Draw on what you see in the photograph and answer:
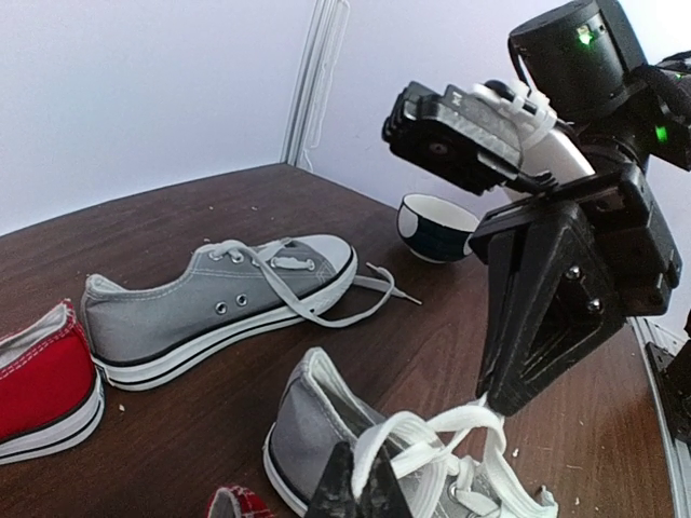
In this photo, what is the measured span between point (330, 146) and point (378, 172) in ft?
0.390

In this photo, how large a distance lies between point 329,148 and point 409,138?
62.2cm

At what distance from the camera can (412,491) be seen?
11.4cm

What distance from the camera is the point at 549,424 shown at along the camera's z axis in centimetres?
26.1

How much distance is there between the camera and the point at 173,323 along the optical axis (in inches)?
7.85

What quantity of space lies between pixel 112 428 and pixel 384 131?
0.219 metres

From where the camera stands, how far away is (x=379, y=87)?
0.624m

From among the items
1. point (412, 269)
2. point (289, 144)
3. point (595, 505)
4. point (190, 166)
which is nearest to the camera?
point (595, 505)

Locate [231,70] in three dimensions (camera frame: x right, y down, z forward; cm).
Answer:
(-20.2, -32.5, 51.0)

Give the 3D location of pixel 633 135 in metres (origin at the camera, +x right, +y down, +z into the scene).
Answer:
(0.165, -0.080, 0.162)

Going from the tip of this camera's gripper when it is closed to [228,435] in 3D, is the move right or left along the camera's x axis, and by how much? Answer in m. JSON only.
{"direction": "left", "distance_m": 0.077}

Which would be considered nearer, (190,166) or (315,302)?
(315,302)

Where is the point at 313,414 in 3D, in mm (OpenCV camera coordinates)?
(-19, 66, 155)

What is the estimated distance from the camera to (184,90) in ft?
1.474

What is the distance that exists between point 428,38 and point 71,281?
2.098ft

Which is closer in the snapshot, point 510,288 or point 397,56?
point 510,288

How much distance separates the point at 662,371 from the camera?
0.347 m

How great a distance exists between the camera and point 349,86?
0.652 m

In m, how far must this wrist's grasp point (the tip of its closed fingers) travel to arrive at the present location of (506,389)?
0.067

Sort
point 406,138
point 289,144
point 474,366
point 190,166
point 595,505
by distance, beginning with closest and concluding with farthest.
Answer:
1. point 406,138
2. point 595,505
3. point 474,366
4. point 190,166
5. point 289,144

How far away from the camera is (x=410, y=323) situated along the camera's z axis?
0.341 m

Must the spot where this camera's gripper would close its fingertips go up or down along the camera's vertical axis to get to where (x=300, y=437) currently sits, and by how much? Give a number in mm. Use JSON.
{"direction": "down", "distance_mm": 25}

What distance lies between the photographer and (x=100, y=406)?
0.169 m

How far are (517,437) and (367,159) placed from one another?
1.866ft

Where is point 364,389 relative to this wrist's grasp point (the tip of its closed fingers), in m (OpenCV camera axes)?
(0.006, 0.035, 0.164)

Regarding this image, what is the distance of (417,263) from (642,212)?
0.341 m

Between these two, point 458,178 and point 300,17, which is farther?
point 300,17
